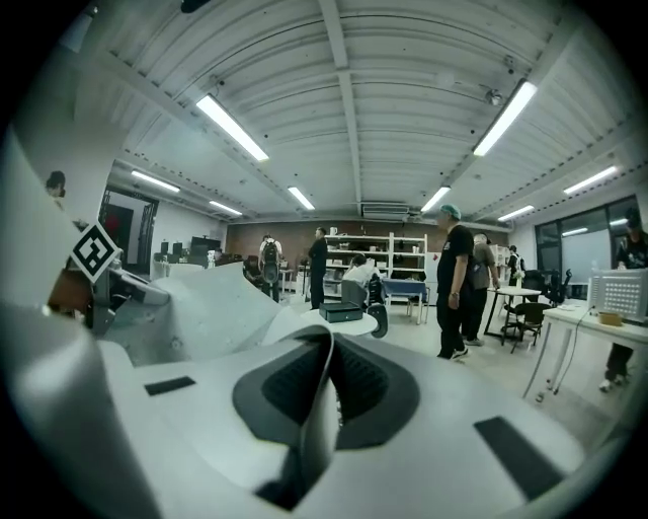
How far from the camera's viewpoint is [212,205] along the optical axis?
4.11m

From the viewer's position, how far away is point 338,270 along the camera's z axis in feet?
14.47

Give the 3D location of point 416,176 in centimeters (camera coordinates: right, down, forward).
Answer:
(176.2, -164.5, 265.8)

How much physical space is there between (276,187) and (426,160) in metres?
3.31

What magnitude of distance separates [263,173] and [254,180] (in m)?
0.42

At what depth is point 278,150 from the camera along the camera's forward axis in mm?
2215

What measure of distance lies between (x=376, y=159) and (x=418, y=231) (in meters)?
2.78

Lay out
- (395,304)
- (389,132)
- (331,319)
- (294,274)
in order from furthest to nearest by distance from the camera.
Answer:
1. (294,274)
2. (395,304)
3. (389,132)
4. (331,319)

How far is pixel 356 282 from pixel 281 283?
11.305 ft

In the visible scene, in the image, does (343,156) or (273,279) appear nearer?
(343,156)

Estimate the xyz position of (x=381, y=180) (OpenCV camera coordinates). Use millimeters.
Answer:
(1110, -1666, 3026)

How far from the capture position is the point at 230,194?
12.413 feet

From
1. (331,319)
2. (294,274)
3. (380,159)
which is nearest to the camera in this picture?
(331,319)

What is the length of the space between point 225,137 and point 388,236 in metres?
4.45

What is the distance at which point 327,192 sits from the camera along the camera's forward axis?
3771mm

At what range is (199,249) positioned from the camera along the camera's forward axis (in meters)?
2.47

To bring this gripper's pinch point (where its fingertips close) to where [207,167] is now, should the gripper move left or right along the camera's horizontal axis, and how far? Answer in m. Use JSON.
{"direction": "left", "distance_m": 2.606}

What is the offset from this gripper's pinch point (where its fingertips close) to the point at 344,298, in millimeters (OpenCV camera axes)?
(221, 542, 2066)

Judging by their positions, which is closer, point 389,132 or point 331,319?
point 331,319

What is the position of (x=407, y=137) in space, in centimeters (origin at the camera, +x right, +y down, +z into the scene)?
(111.3, -173.0, 172.0)

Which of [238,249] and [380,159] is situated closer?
[380,159]

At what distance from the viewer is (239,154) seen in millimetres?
2188

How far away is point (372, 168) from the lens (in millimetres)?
2646

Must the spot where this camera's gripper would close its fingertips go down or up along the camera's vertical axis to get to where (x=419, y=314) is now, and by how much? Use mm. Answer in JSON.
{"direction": "down", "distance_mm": 1007}

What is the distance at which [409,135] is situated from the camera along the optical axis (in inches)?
65.83

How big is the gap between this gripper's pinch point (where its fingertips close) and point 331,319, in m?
0.83

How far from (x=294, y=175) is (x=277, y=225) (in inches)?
90.71
